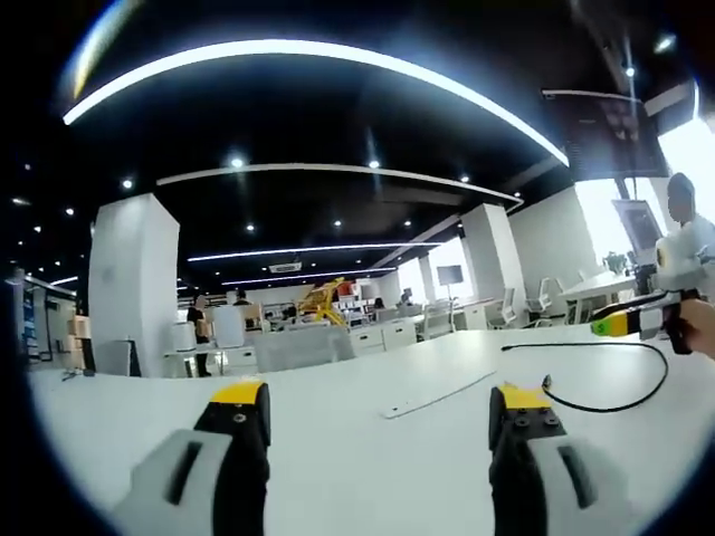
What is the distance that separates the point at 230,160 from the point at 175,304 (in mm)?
2060

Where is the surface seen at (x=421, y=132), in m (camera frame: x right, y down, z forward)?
(0.566, -1.730, 2.457)

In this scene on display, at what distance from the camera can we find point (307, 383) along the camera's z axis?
65.5 cm

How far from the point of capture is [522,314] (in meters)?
3.880

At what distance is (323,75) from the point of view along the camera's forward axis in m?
1.483

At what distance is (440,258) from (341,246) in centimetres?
288.9

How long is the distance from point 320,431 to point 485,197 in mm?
4935

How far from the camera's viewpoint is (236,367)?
1.852 m

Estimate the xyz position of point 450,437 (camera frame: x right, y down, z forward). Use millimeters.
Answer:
(108, 233, 267)

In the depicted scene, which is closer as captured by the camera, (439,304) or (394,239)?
(439,304)

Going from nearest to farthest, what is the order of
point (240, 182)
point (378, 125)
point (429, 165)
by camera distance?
point (378, 125) < point (240, 182) < point (429, 165)

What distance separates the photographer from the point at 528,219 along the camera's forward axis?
4583 mm

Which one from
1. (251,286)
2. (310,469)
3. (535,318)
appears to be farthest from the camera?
(251,286)

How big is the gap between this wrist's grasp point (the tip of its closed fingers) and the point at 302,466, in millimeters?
256

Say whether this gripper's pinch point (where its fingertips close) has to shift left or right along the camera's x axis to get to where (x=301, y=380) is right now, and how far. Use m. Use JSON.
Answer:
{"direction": "left", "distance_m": 0.245}

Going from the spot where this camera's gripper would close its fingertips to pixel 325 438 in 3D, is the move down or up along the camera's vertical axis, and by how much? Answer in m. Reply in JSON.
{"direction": "down", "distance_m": 0.221}

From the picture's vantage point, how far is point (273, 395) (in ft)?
1.791

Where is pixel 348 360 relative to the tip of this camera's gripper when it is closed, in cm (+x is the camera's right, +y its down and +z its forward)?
(-12.3, 34.3, 90.8)

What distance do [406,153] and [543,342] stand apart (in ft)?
9.590

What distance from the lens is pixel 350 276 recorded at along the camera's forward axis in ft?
19.662

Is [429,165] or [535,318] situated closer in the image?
[429,165]

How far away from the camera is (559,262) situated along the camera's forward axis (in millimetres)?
3928

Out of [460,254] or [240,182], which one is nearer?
[240,182]

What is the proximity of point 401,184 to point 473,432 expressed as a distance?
378.8 cm

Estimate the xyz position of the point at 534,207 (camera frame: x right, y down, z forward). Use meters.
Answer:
(3.675, -1.555, 4.379)

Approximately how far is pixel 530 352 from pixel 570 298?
171.9 cm

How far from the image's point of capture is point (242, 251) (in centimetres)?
477.9
